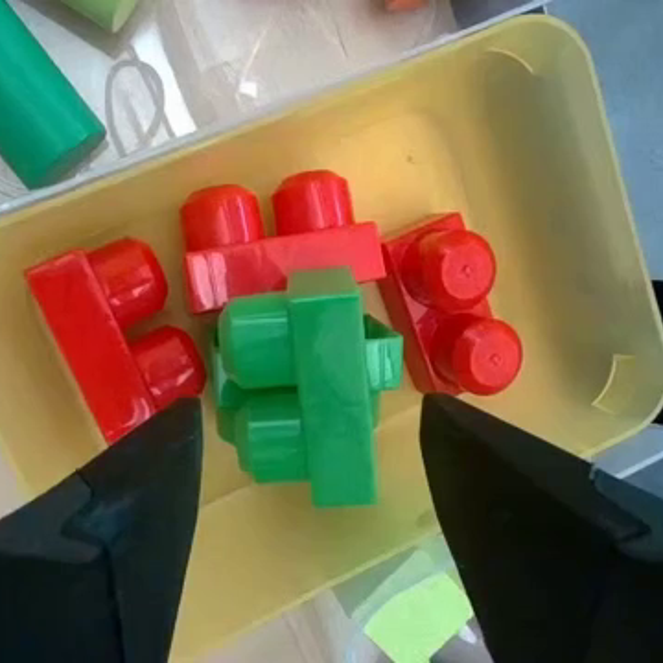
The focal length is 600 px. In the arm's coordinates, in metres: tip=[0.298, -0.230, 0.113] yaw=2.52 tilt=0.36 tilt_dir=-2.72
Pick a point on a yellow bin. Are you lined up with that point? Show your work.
Yellow bin: pixel (529, 221)
Where the gripper would land: (252, 387)
Offset right in the image ≈ 0.104 m
Offset up in the image ≈ 0.051 m
Image right, in the arm's axes = (cos(yaw), sin(yaw)) = (cos(2.52), sin(2.52)) = (-0.813, 0.582)
Image up, in the arm's axes = (-sin(yaw), cos(yaw)) = (-0.582, -0.813)
Move = offset right × image right + offset up × image up = 0.104 × (-0.813, 0.582) + 0.051 × (-0.582, -0.813) = (-0.114, 0.019) m
Target = tip + move = (0.298, -0.230) + (-0.114, 0.019) = (0.184, -0.211) m
Length of the move = √((-0.114)² + 0.019²) = 0.116 m
Lined up (within 0.02 m)? 0.116 ≥ 0.02, so no
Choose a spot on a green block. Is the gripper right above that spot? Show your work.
Green block: pixel (317, 389)
Where the gripper would land: (252, 387)
Offset right in the image ≈ 0.016 m
Offset up in the image ≈ -0.001 m
Image right, in the arm's axes = (cos(yaw), sin(yaw)) = (cos(2.52), sin(2.52)) = (-0.813, 0.582)
Image up, in the arm's axes = (-sin(yaw), cos(yaw)) = (-0.582, -0.813)
Move = offset right × image right + offset up × image up = 0.016 × (-0.813, 0.582) + (-0.001) × (-0.582, -0.813) = (-0.012, 0.010) m
Target = tip + move = (0.298, -0.230) + (-0.012, 0.010) = (0.286, -0.220) m
Length of the move = √((-0.012)² + 0.010²) = 0.016 m
Lined up (within 0.02 m)? 0.016 < 0.02, so yes
